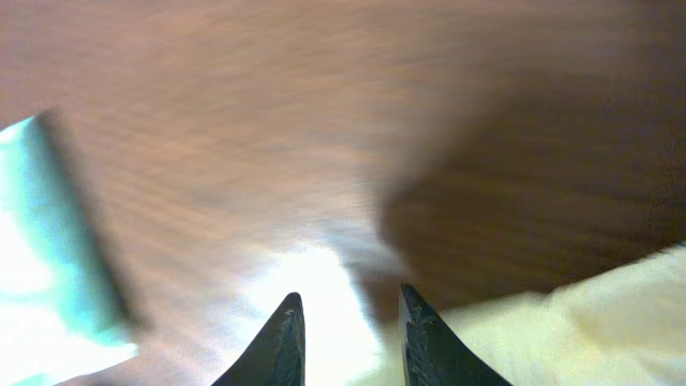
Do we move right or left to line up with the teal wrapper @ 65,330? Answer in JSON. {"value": "left"}
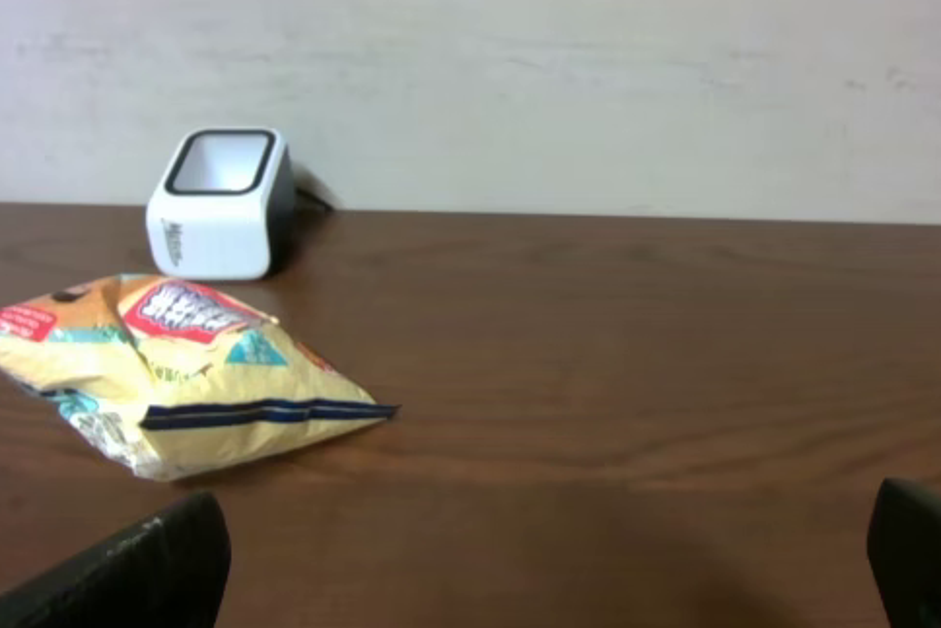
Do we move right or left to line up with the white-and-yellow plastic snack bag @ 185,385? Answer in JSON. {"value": "left"}
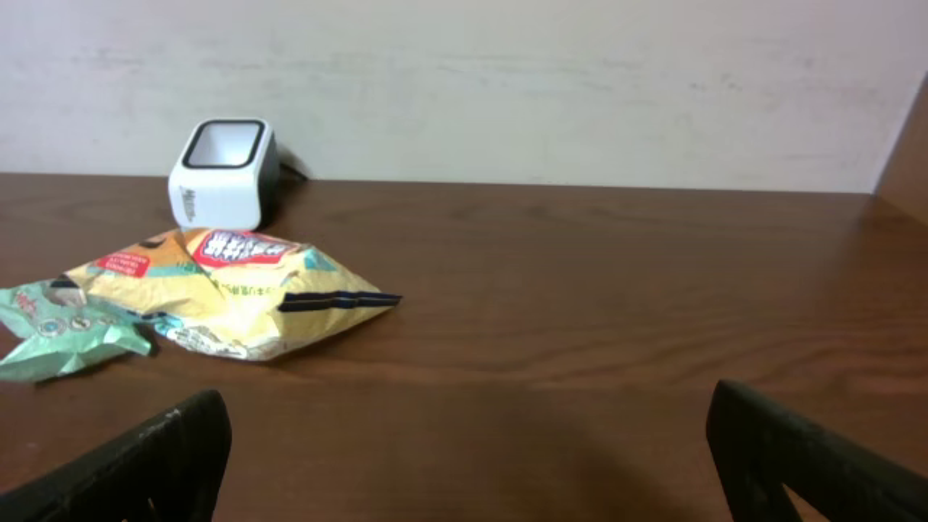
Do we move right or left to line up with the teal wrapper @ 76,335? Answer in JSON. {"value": "left"}
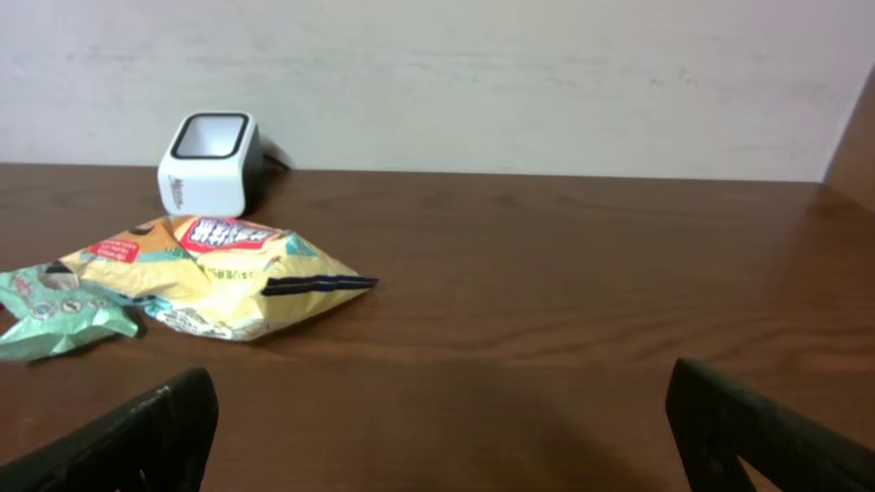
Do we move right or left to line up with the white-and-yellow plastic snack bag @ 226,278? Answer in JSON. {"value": "left"}
